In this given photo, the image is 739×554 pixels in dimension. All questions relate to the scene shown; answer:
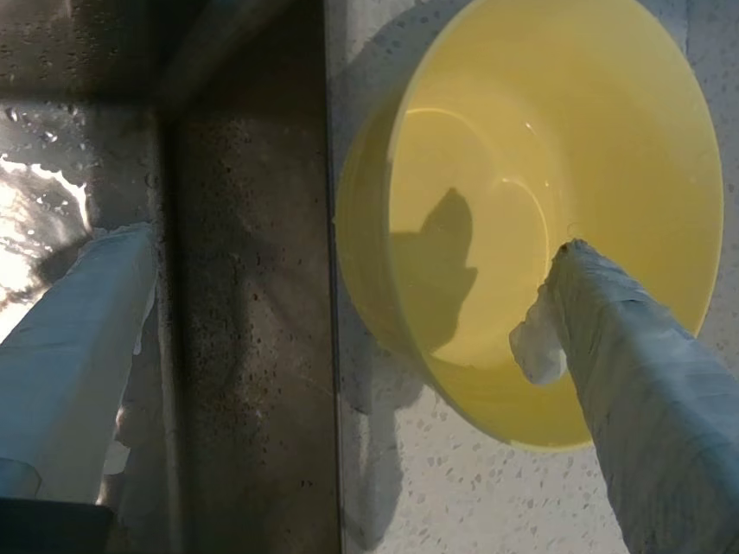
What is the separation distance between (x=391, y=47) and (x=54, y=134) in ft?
0.80

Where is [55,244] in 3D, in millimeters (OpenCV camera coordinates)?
(-194, -20, 323)

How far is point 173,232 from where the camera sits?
34.4 cm

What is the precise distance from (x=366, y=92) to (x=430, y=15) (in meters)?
0.04

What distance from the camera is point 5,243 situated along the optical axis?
12.20 inches

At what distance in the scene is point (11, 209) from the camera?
0.31m

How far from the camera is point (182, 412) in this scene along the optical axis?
1.162 feet

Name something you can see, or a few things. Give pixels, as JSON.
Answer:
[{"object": "table", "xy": [436, 506]}, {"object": "small pale-yellow round bowl", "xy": [547, 201]}, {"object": "speckled off-white counter", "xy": [401, 506]}]

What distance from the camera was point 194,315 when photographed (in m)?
0.33

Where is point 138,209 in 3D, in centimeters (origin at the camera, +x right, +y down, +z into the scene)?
(-14.9, -4.4, 34.4)

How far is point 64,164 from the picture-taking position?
32.4 cm

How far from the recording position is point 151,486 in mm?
350

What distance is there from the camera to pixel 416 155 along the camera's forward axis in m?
0.19
